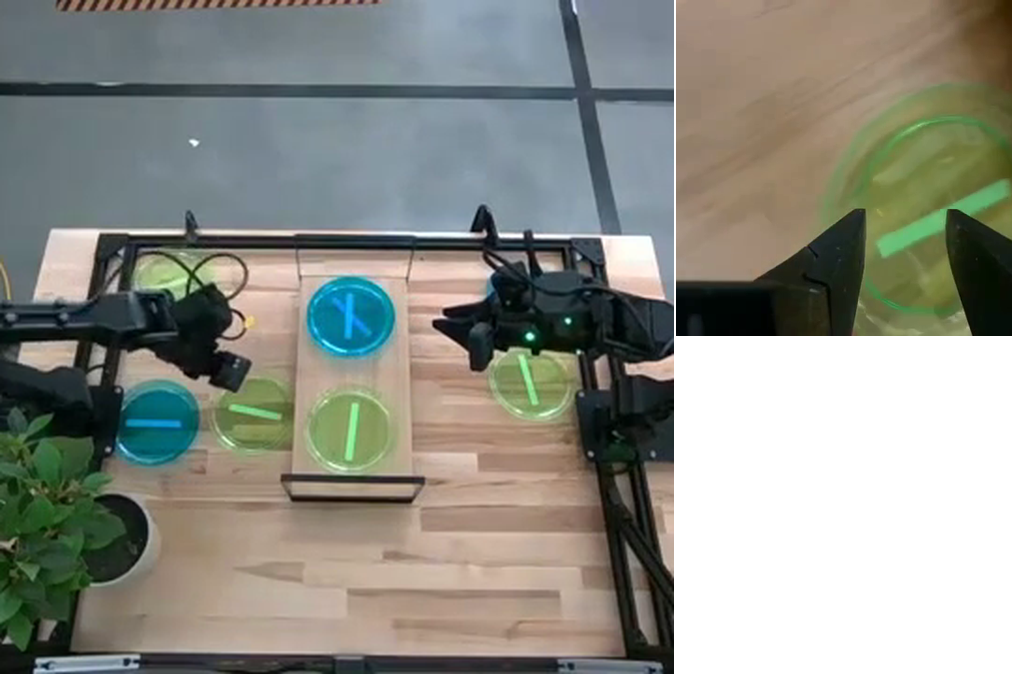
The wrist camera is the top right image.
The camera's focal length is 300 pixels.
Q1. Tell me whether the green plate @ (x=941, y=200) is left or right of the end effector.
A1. Right.

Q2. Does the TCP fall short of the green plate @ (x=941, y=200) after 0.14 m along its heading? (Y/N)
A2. N.

